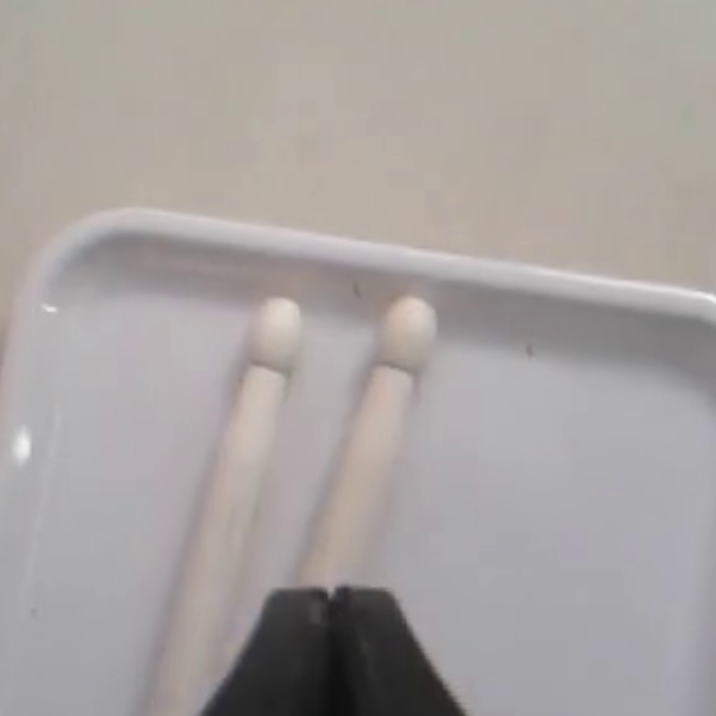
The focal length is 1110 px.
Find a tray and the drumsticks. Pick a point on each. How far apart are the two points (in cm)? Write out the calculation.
Tray: pixel (626, 518), depth ≈ 26.6 cm
Drumsticks: pixel (382, 412), depth ≈ 27.6 cm
Gap across the image ≈ 6.3 cm
Depth gap = 27.6 − 26.6 = 1.0 cm
Total distance = √(gap across the image² + depth gap²) = √(6.3² + 1.0²) = 6.4 cm
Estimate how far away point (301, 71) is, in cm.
28.8
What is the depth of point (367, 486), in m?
0.275
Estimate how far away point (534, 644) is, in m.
0.266
